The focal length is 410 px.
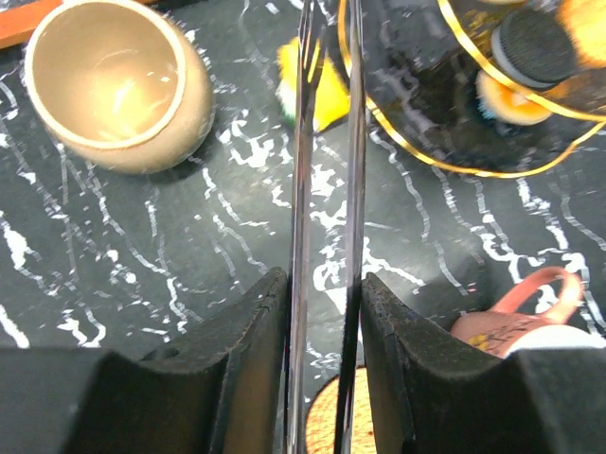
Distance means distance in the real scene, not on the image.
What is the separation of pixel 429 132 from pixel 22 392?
0.337 m

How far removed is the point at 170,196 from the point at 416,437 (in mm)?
291

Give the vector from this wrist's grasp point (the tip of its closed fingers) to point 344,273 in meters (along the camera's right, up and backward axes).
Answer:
(0.027, -0.019, -0.182)

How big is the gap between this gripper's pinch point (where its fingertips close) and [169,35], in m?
0.171

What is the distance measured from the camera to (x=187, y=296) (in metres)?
0.324

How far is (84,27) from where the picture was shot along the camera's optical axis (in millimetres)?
239

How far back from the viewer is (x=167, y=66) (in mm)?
286

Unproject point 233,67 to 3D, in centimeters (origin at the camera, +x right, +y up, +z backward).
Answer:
(-5.4, 12.4, -32.2)

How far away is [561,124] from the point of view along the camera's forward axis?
329 mm

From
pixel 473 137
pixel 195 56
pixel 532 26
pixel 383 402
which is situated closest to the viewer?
pixel 383 402

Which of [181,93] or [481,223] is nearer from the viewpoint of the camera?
[181,93]

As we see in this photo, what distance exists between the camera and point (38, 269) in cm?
31.6

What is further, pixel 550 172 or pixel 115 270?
pixel 550 172

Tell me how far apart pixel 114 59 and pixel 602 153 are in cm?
39.5

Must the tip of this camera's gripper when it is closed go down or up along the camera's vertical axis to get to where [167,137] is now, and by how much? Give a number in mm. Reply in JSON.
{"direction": "up", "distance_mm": 71}

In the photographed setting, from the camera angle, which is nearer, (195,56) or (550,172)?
(195,56)

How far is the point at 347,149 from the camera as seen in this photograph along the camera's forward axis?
0.329 m

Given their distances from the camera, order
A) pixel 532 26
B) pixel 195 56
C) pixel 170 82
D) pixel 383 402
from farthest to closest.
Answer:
1. pixel 170 82
2. pixel 195 56
3. pixel 532 26
4. pixel 383 402

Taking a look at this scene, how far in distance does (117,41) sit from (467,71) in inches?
10.32

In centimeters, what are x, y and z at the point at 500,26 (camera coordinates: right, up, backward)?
(10.1, 10.3, -20.2)

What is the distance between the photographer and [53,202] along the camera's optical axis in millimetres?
316

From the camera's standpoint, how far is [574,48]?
207 mm

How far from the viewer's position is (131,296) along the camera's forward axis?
32.1cm

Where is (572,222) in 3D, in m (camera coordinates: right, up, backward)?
(0.237, 0.004, -0.343)

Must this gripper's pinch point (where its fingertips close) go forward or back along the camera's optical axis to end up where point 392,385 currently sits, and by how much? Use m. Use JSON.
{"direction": "back", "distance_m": 0.076}

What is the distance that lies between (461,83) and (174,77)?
22.7cm

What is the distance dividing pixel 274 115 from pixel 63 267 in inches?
7.74
